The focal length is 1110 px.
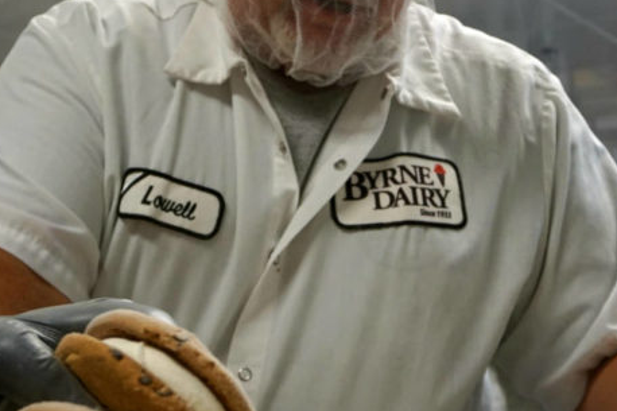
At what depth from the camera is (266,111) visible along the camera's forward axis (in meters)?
1.72

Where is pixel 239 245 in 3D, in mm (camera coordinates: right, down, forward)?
(-102, 59, 1634)

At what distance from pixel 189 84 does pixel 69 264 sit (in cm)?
35

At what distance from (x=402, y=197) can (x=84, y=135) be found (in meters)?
0.48

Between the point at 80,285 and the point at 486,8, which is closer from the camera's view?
the point at 80,285

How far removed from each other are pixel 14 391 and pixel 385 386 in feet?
2.47

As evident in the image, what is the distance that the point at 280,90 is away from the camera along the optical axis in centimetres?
179

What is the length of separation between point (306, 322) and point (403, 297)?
149mm

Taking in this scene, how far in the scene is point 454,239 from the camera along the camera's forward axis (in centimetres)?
167

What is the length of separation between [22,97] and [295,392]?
59 cm

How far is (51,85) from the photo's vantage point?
1.62 meters

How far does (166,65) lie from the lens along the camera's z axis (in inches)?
67.3

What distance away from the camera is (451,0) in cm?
631

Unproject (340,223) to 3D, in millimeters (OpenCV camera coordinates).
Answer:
(47, 26, 1659)

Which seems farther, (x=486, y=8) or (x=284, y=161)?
(x=486, y=8)

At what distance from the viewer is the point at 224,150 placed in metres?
1.70

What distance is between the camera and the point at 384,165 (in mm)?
1713

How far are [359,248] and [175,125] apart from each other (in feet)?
1.09

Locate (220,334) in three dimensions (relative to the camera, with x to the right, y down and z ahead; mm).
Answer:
(-129, 188, 1628)

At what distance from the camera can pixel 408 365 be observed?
1.65 m

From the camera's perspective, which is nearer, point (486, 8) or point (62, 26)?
point (62, 26)
